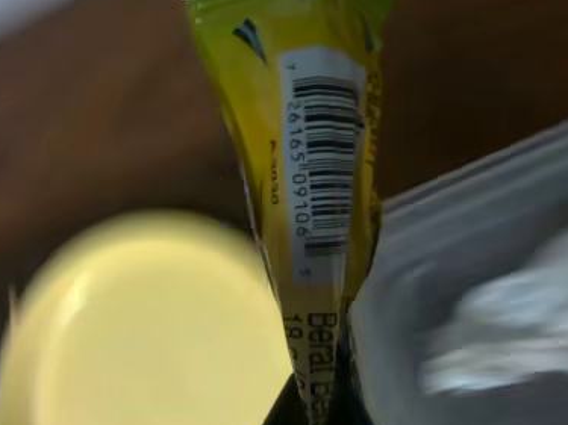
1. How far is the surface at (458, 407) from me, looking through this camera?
21.5 cm
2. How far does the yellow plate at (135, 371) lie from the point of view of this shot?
27.3 cm
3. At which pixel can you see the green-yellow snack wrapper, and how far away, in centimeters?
(303, 142), 8.2 cm
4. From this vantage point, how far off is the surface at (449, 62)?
25.6 cm
